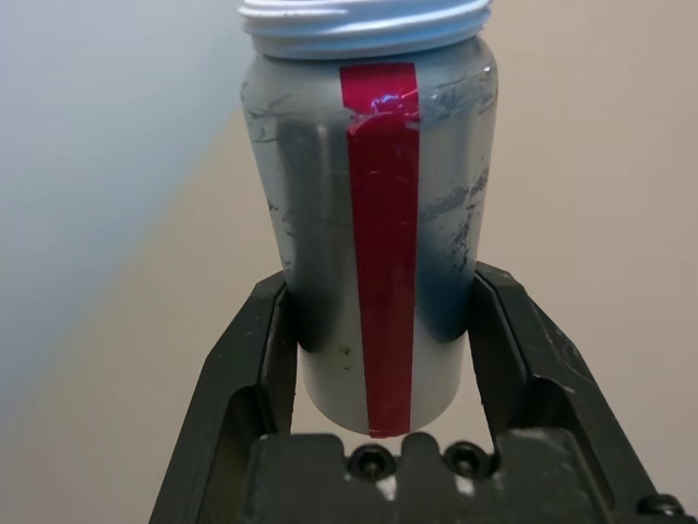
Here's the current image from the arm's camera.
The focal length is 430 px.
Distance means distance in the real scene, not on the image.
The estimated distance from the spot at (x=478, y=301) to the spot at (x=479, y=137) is 4.7 cm.
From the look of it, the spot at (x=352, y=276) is 9.6 cm from the camera.
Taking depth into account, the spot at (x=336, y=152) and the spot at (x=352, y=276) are 2.9 cm apart.
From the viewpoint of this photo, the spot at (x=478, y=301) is 11.6 cm away.
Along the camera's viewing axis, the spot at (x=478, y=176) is 9.3 cm out.
